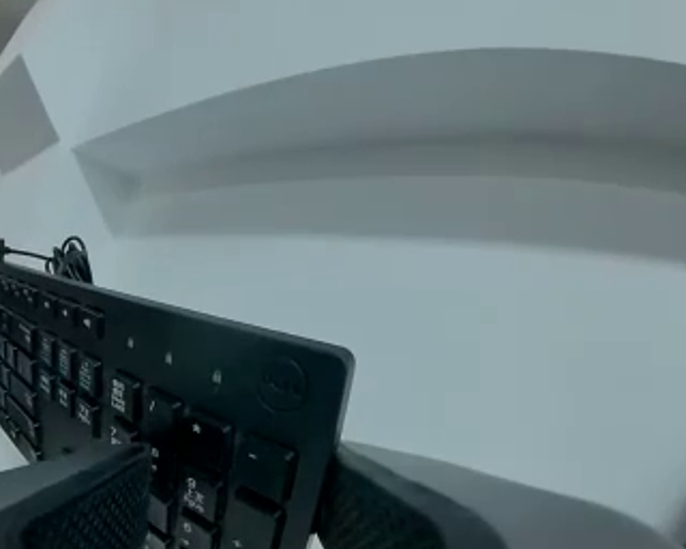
the surface at (x=476, y=138) camera depth = 447 millimetres
the keyboard near (x=176, y=406) camera depth = 90 millimetres
closer one (the surface at (x=131, y=99), the surface at (x=163, y=200)) = the surface at (x=131, y=99)
farther object (the surface at (x=309, y=24) | the surface at (x=138, y=164)) = the surface at (x=138, y=164)
straight-line distance the keyboard near (x=176, y=406) to the surface at (x=305, y=329) = 357 millimetres
